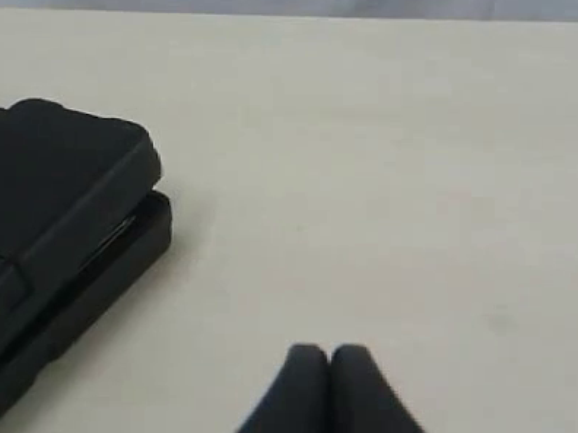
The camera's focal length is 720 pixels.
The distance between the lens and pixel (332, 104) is 0.53 m.
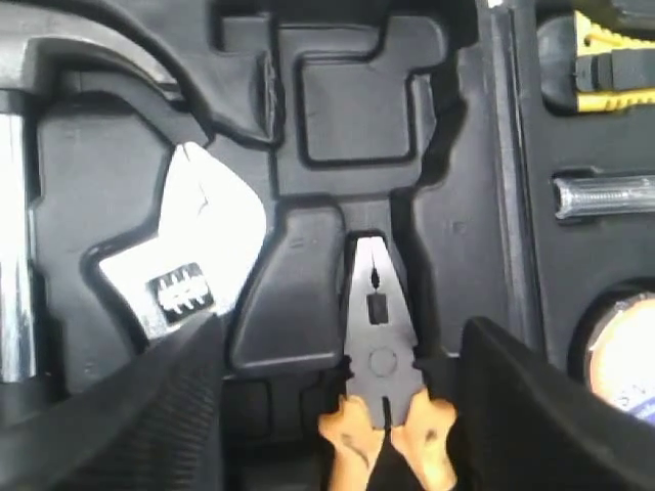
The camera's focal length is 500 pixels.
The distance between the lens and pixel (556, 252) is 0.17 m.
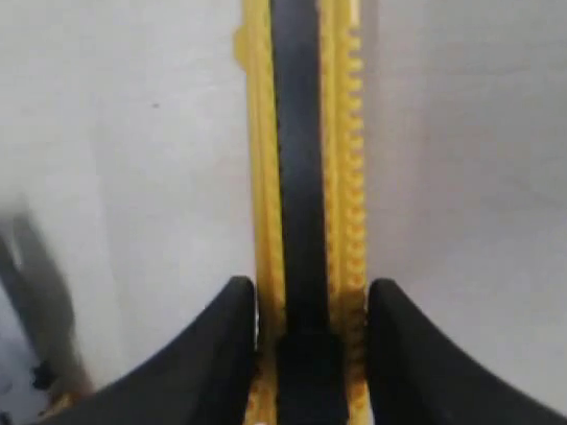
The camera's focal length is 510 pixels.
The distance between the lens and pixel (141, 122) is 0.13 m.
